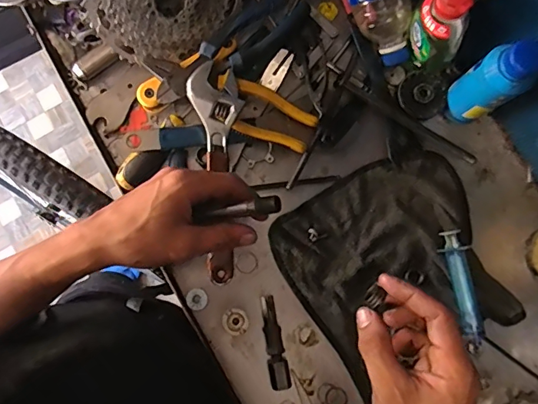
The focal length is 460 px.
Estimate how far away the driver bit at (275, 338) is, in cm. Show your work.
Edge pixels: (264, 295), (282, 390)
Actual span ≈ 10.6 cm
Span in pixels = √((282 - 264)² + (390 - 295)²) = 97 px
Distance from the camera = focal length · actual span / span in pixels = 460 · 10.6 / 97 = 50.3 cm
